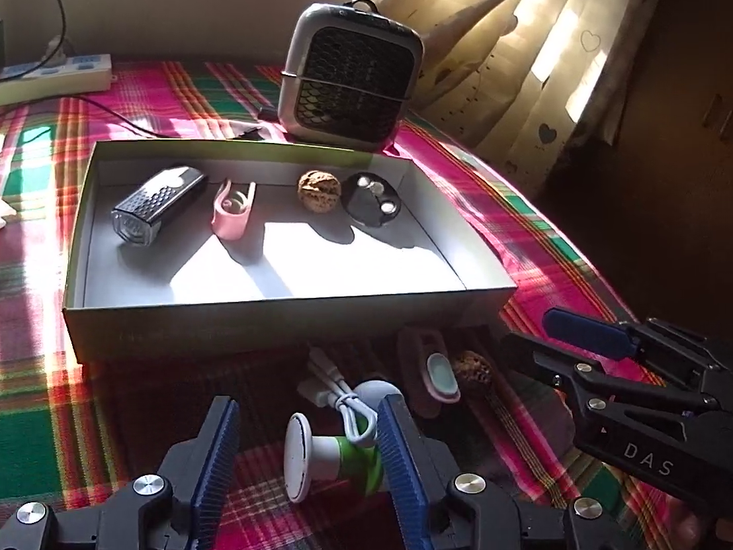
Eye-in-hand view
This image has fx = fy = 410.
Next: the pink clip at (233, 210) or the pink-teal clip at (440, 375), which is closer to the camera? pink-teal clip
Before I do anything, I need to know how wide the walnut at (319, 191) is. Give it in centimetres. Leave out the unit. 3.0
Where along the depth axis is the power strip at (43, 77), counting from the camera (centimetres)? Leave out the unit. 31.1
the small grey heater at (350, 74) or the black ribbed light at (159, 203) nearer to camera black ribbed light
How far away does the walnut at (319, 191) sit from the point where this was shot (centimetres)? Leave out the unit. 26.0
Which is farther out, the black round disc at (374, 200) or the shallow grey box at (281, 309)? black round disc
